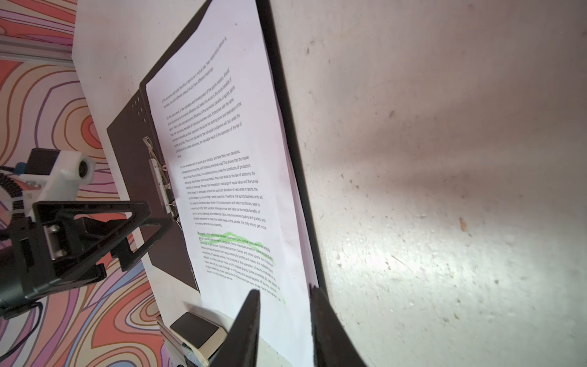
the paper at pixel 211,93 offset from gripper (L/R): left by 65 millimetres
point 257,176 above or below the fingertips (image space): above
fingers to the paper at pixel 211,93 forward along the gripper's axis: 148 millimetres
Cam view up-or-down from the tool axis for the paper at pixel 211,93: up
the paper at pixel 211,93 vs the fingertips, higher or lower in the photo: higher
